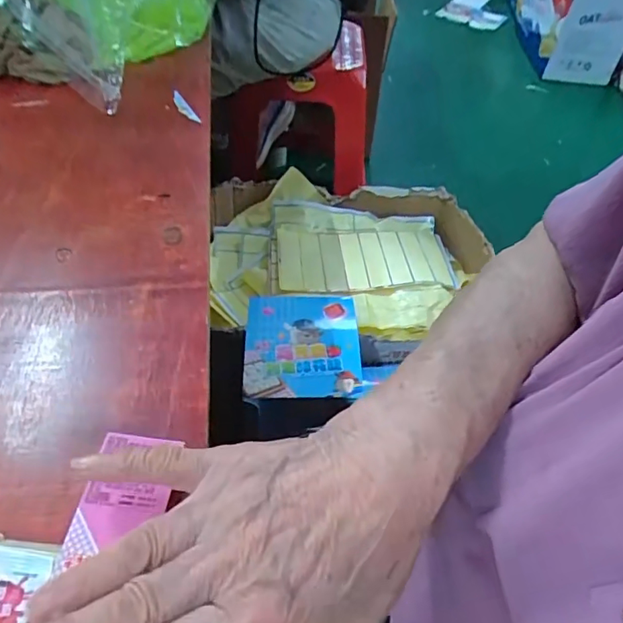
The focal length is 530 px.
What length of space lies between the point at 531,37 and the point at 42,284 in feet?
8.56

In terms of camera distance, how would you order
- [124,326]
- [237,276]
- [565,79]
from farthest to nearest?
[565,79]
[237,276]
[124,326]

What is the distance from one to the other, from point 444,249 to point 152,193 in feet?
2.57

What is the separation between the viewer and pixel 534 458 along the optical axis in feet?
0.78

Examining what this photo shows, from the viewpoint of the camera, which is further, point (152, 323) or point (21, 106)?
point (21, 106)

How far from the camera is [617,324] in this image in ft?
0.76

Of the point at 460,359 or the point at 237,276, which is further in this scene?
the point at 237,276

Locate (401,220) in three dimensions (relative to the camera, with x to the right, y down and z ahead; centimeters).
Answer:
(18.5, -18.8, 109.4)

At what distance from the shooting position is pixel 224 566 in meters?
0.19

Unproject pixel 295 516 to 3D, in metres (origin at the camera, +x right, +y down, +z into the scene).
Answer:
(-0.006, 0.078, 0.202)

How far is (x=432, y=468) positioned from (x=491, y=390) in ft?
0.19

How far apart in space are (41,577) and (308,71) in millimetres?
941

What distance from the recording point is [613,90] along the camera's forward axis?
2.14m

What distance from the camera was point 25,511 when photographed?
0.24 metres

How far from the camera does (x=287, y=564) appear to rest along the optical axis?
19.3 cm

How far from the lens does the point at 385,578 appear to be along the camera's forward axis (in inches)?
8.06

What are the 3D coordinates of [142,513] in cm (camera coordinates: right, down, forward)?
(-7.4, 8.8, 23.1)

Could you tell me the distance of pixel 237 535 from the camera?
197 millimetres

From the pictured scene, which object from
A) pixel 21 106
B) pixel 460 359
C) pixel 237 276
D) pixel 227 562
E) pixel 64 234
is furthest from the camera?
pixel 237 276

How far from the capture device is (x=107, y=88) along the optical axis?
1.343 feet

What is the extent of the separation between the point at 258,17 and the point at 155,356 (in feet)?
2.30

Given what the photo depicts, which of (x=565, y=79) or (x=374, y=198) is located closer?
(x=374, y=198)

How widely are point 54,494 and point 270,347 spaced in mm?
425
